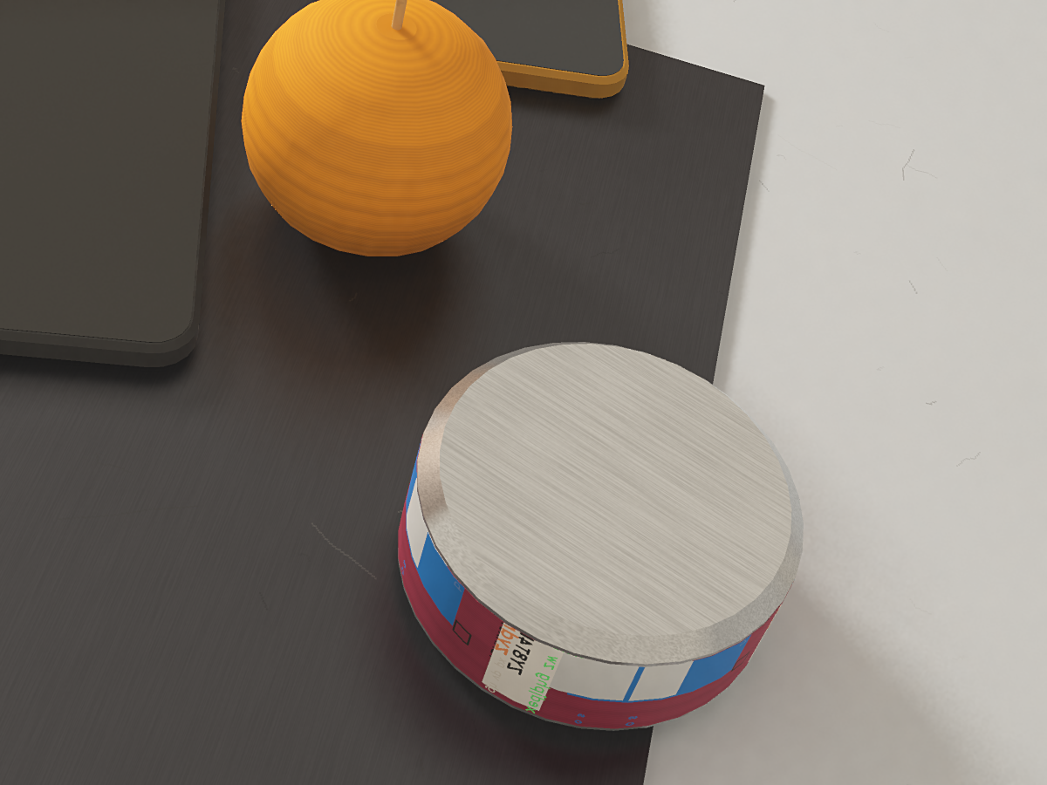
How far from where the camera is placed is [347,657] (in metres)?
0.375

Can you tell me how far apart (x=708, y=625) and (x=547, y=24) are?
0.732 ft

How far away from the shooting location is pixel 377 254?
434mm

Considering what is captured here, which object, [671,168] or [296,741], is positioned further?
[671,168]

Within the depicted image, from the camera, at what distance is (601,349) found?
40.0cm

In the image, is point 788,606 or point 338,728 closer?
point 338,728

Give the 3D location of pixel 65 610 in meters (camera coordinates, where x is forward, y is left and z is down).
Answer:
(0.369, 0.095, 0.045)

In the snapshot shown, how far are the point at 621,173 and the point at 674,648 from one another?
0.586 feet

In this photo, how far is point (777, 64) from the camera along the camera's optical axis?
1.785 ft

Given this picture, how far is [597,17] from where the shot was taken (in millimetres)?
523

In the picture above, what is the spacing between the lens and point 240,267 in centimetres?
44.1

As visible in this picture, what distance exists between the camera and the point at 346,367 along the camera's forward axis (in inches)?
16.80

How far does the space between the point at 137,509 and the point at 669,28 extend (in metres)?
0.245

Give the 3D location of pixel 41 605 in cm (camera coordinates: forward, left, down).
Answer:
(36.8, 10.0, 4.4)

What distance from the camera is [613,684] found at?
35.8 centimetres

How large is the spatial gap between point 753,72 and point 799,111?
0.064 ft

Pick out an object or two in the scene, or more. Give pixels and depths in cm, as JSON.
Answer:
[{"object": "can", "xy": [597, 535], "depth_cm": 36.6}]
